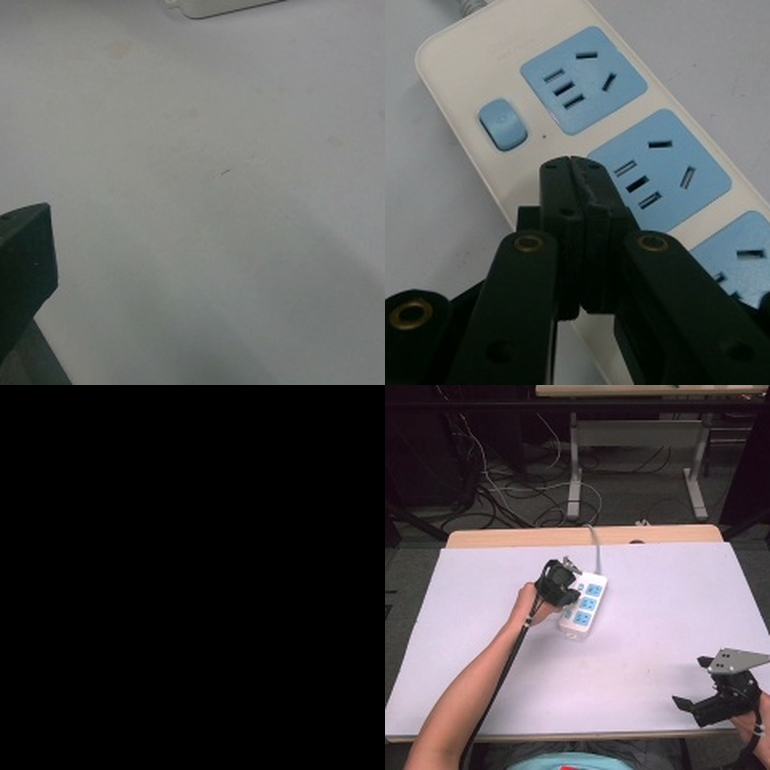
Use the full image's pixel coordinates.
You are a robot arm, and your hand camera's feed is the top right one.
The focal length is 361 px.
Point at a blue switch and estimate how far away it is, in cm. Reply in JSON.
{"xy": [501, 125], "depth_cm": 12.3}
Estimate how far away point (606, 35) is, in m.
0.135
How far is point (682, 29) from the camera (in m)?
0.172
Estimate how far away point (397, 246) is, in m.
0.144
